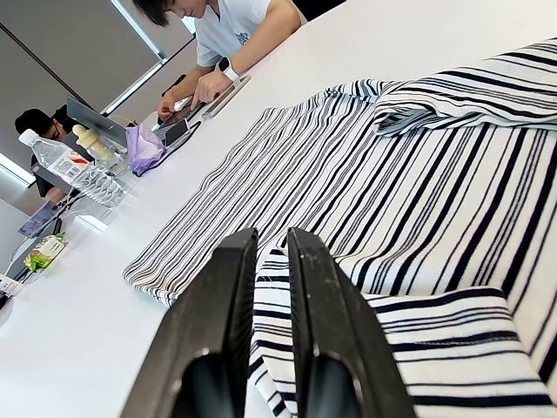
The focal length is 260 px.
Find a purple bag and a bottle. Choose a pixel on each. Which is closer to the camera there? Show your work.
Purple bag: pixel (145, 148), depth ≈ 65.1 cm
Bottle: pixel (55, 156), depth ≈ 53.3 cm
Compare the depths: 53.3 < 65.1
Closer: bottle
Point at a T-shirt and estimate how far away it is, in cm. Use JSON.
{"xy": [221, 37], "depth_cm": 97.3}
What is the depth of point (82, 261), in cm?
47.2
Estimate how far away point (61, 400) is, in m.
0.239
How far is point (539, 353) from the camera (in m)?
0.093
